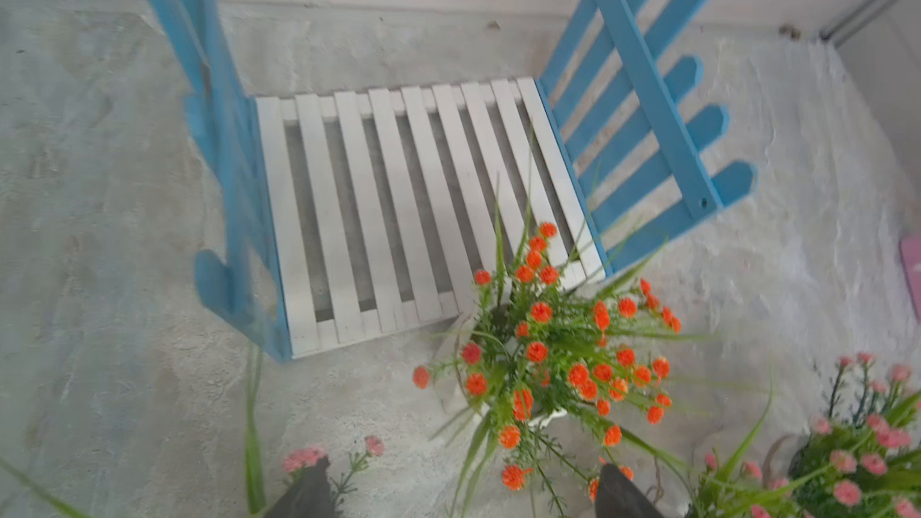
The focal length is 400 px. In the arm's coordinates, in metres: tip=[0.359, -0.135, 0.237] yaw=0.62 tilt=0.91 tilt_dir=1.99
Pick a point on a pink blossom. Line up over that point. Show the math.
Pink blossom: at (845, 490)
Spot straight below the gripper: (398, 446)
Error right in the image ≈ 0.269 m
Error up in the image ≈ -0.025 m
Image right, in the arm's axes = (cos(yaw), sin(yaw)) = (cos(0.62), sin(0.62)) = (0.814, 0.581)
Image up, in the arm's axes = (-sin(yaw), cos(yaw)) = (-0.581, 0.814)
Move = error right * image right + error up * image up = 0.269 * (0.814, 0.581) + (-0.025) * (-0.581, 0.814) = (0.233, 0.136) m
Goal = tip + move = (0.359, -0.135) + (0.233, 0.136) = (0.592, 0.001) m
Distance to move = sqrt(0.233^2 + 0.136^2) = 0.270 m
Lined up to begin with (within 0.02 m)? 0.270 >= 0.02, so no
